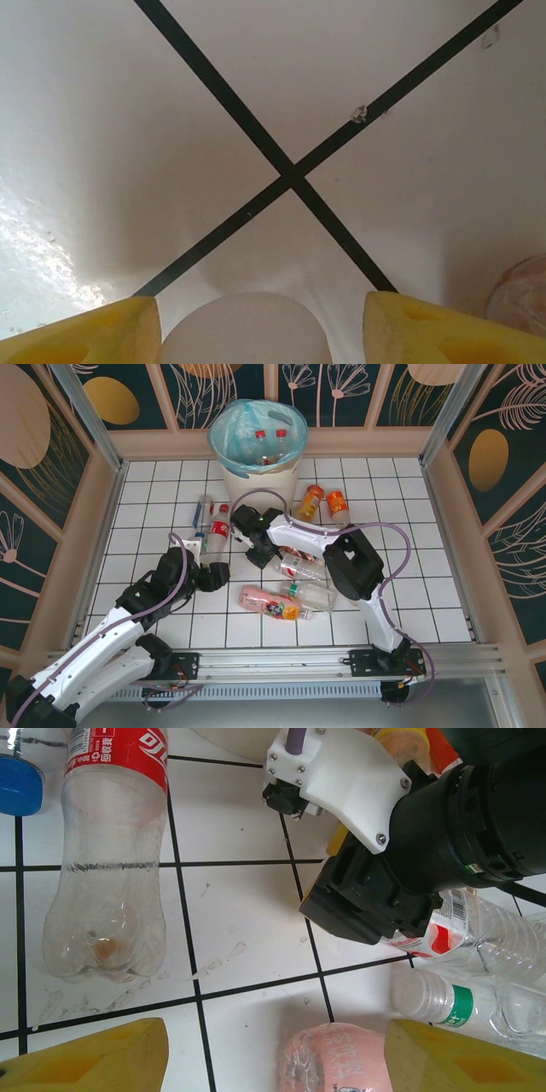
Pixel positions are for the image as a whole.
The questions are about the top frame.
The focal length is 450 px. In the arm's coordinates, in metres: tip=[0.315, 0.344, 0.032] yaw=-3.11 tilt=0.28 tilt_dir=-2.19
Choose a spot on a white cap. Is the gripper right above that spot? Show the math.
White cap: at (246, 357)
Where the gripper would land: (260, 317)
Error right in the image ≈ -0.006 m
Error up in the image ≈ 0.004 m
Image right, in the arm's axes = (cos(yaw), sin(yaw)) = (cos(-3.11), sin(-3.11)) = (-1.000, -0.032)
Image up, in the arm's axes = (-sin(yaw), cos(yaw)) = (0.032, -1.000)
Move = error right × image right + error up × image up = -0.006 × (-1.000, -0.032) + 0.004 × (0.032, -1.000) = (0.006, -0.004) m
Goal = tip + move = (0.315, 0.344) + (0.006, -0.004) = (0.321, 0.340) m
Distance to move = √(0.006² + (-0.004)²) = 0.007 m
Lined up (within 0.02 m)? 0.007 < 0.02, so yes
